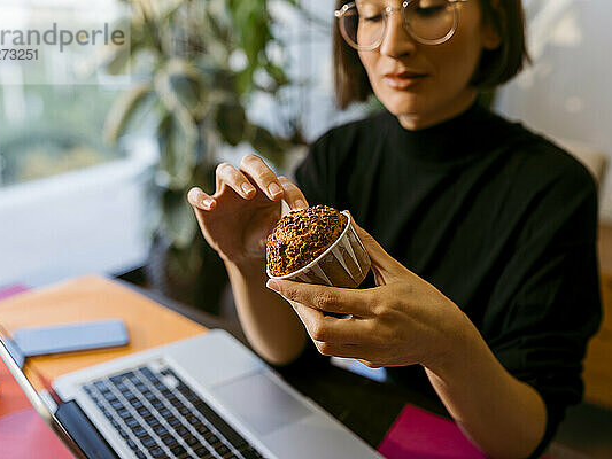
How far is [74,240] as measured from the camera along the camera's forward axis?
10.1ft

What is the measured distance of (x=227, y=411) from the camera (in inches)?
33.4

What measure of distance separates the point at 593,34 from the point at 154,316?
198 cm

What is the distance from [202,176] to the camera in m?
2.29

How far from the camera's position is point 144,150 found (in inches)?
122

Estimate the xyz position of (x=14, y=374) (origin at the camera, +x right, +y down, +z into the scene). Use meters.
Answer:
(-0.30, 0.15, 0.65)

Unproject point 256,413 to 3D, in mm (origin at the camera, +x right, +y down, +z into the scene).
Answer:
(-67, 249, 859)

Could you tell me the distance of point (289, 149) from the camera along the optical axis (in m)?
2.56

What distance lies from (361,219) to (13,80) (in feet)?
5.52

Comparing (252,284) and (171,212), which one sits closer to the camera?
(252,284)

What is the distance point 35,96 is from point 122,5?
50 centimetres

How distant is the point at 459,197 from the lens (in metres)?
1.07

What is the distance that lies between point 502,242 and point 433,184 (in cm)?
16

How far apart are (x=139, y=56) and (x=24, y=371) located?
5.96 ft

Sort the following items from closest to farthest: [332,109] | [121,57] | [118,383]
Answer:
1. [118,383]
2. [121,57]
3. [332,109]

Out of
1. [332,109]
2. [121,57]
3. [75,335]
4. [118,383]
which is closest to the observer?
[118,383]

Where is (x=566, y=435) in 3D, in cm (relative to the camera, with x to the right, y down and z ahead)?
(85, 67, 209)

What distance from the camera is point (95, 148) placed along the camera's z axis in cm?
276

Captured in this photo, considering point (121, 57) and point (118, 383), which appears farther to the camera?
point (121, 57)

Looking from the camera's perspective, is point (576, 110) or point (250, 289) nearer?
point (250, 289)

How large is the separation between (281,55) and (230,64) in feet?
0.88

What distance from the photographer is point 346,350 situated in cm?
58

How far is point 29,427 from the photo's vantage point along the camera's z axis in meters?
0.76
